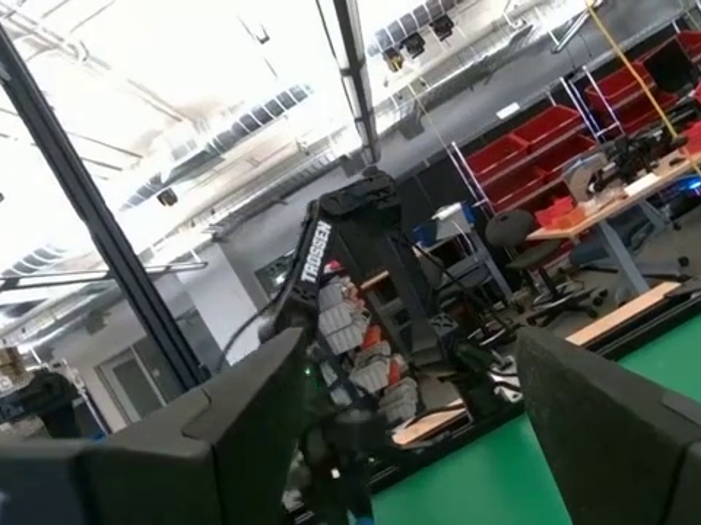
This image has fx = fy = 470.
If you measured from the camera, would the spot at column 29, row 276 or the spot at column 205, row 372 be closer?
spot at column 205, row 372
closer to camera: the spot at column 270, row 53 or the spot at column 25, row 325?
spot at column 270, row 53
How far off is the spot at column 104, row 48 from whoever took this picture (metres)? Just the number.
2.74
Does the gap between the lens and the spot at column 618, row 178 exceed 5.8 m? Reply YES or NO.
NO
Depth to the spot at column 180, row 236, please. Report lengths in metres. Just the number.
4.58
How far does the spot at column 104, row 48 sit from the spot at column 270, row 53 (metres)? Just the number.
1.05
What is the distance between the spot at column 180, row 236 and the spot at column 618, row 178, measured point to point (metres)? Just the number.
3.74
